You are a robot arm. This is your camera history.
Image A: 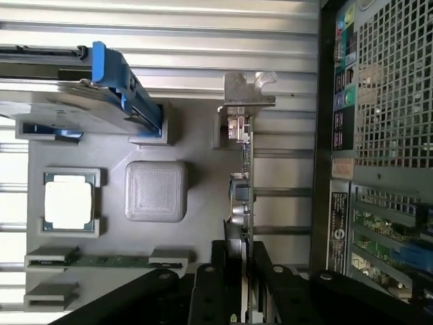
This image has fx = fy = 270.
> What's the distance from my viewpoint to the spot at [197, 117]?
27 cm.
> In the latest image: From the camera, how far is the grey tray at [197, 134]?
27 cm.
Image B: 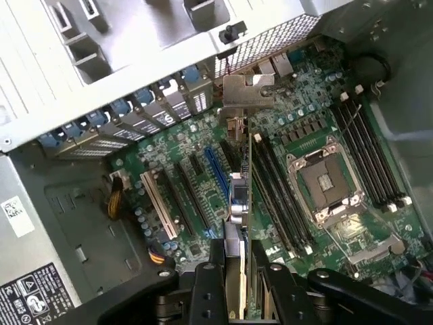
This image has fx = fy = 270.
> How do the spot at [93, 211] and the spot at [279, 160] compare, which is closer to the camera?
The spot at [93, 211].
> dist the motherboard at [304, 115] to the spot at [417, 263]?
24 cm.
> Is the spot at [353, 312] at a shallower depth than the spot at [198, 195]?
Yes.
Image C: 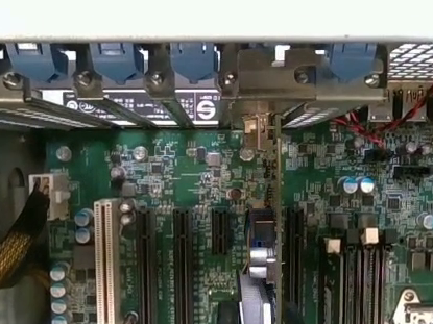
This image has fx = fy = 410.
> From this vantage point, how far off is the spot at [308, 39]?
8 cm.
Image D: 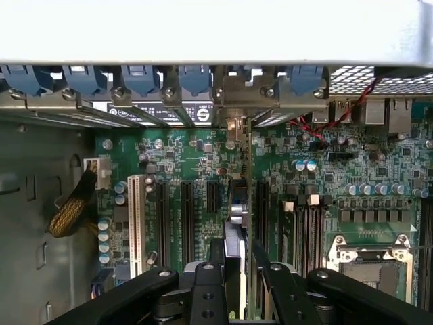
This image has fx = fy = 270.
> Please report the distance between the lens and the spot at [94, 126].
19 cm.
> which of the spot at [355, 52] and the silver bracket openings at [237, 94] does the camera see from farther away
The silver bracket openings at [237, 94].
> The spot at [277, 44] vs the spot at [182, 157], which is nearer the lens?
The spot at [277, 44].
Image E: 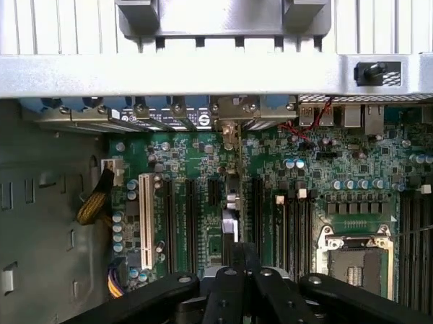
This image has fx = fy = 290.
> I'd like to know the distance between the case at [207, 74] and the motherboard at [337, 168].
20 cm.
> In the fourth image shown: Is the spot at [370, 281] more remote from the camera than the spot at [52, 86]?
Yes.
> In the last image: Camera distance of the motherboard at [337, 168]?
27 cm.
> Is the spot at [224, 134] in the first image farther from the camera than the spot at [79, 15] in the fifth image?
No.
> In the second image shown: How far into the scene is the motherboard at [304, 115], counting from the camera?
33 cm.
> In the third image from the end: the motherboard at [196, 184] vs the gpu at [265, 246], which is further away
The motherboard.
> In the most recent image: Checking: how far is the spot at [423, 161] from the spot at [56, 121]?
31 cm.
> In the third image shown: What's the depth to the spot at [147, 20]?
8 cm.
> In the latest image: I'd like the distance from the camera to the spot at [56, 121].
16 cm.
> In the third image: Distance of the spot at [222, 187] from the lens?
23 cm.
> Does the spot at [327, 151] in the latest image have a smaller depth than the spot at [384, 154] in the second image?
Yes.
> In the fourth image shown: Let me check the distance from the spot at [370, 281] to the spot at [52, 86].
27 cm.
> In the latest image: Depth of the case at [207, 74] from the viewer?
11 cm.
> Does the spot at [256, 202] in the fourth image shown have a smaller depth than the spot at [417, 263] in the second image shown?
Yes.
